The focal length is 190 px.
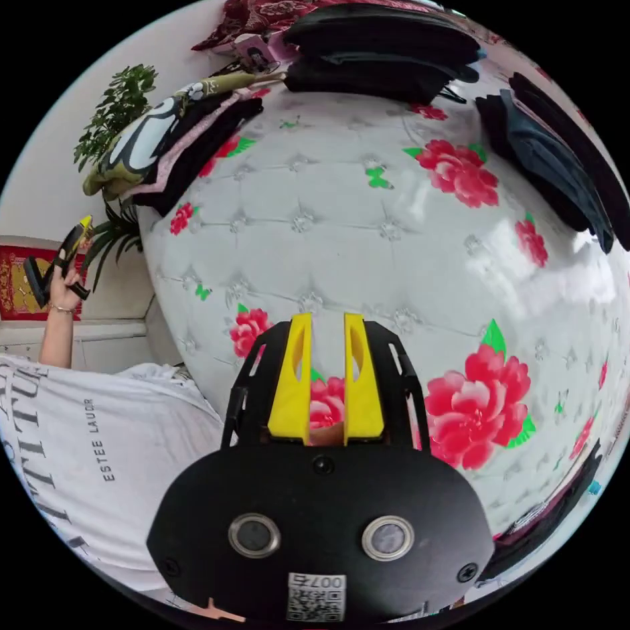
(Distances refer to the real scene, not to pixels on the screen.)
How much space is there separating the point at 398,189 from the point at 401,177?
0.077 feet

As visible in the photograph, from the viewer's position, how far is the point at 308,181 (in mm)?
238

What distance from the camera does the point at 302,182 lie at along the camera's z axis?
24.1cm

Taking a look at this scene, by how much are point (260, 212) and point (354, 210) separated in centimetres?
14.1

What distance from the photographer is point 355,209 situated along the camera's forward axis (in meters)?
0.22

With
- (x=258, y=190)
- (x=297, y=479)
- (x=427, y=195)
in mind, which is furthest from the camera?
(x=258, y=190)

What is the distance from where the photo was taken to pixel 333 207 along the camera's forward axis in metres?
0.23

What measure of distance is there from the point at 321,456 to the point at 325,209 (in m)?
0.26

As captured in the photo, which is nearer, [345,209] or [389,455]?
[389,455]

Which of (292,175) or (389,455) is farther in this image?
(292,175)

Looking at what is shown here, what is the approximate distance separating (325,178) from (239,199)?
0.493 ft

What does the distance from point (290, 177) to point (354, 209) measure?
124 millimetres

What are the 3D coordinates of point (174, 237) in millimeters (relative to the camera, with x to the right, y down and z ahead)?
(-304, -170, 318)

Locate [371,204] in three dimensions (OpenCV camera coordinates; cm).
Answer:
(7.2, -14.3, 21.2)

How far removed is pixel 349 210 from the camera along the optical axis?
21.9 cm

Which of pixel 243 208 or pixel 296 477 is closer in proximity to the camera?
pixel 296 477

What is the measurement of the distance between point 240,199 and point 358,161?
200 mm

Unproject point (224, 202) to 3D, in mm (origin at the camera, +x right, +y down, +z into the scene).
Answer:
(-163, -204, 281)

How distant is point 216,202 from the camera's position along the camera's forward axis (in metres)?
0.29

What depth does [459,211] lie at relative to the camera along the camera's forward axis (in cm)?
17.9

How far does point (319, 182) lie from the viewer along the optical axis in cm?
23.4

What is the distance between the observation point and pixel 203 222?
0.959 ft

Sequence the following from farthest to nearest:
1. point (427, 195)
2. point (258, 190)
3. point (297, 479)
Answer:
point (258, 190), point (427, 195), point (297, 479)
